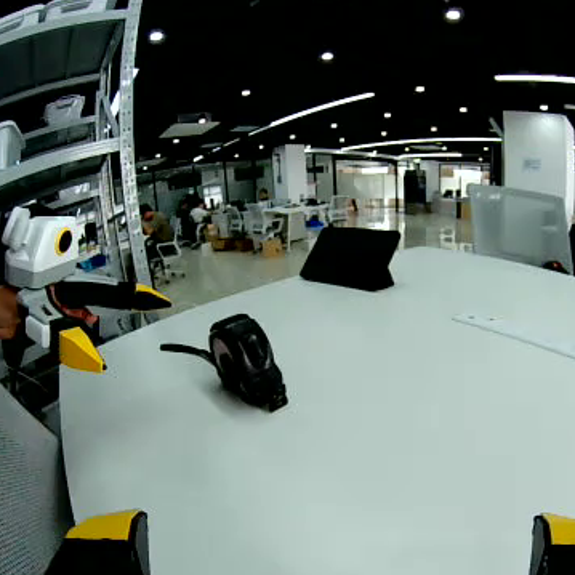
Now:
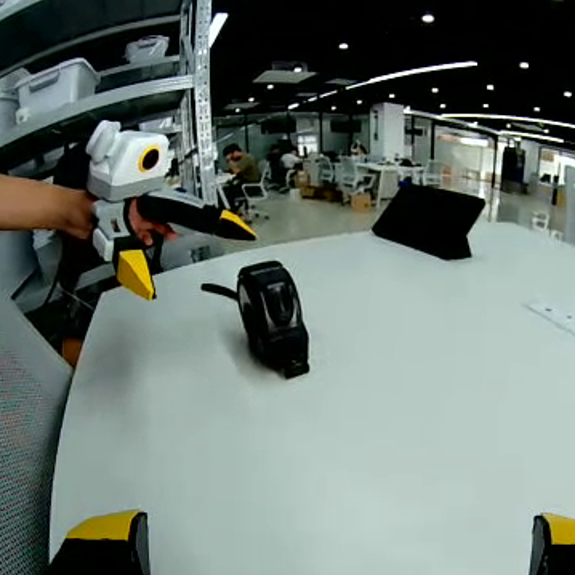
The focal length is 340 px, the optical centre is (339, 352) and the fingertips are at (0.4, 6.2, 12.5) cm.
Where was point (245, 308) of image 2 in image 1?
[222, 358]
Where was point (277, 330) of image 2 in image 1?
[257, 372]
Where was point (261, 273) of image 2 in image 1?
[235, 325]
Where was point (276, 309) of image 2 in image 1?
[254, 355]
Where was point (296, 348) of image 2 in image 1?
[272, 385]
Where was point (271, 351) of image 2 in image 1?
[252, 391]
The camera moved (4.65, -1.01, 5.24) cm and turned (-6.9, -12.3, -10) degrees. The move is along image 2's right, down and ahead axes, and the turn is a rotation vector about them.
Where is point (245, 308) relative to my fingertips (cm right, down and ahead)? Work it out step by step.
Match in image 1: (222, 358)
Lens distortion: small
Without the rotation = (222, 358) rotated by (6.9, 12.3, 10) degrees = (302, 304)
Shift in x = 302 - 245 = 57 px
Pixels from centre = 302 - 339 = -37 px
Depth = (focal length * move right - pixels from centre * move ahead) / shift = (340 * 4.65 - (-37) * 5.24) / 57 = (1581 - (-193.88)) / 57 = 1774.88 / 57 = 31.1 cm
Right of the camera: about -8.9 cm
Down from the camera: about -4.2 cm
From the fingertips = (right, down, depth) - fingertips = (-8.9, -4.2, 31.1) - (0.4, 6.2, 12.5) = (-9.3, -10.4, 18.6) cm
Would closing now pinch that exact spot? no
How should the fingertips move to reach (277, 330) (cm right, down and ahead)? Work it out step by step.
Match in image 1: (257, 372)
Lens distortion: small
Without the rotation = (257, 372) rotated by (6.9, 12.3, 10) degrees = (333, 323)
Shift in x = 333 - 277 = 56 px
Pixels from centre = 333 - 339 = -6 px
Depth = (focal length * move right - pixels from centre * move ahead) / shift = (340 * 4.65 - (-6) * 5.24) / 56 = (1581 - (-31.44)) / 56 = 1612.44 / 56 = 28.8 cm
Right of the camera = (x - centre x) * depth / focal length = (277 - 339) * 28.8 / 340 = -5.3 cm
Down from the camera = (y - centre y) * depth / focal length = (330 - 352) * 28.8 / 340 = -1.9 cm
From the fingertips = (right, down, depth) - fingertips = (-5.3, -1.9, 28.8) - (0.4, 6.2, 12.5) = (-5.7, -8.1, 16.3) cm
Would closing now pinch that exact spot? no
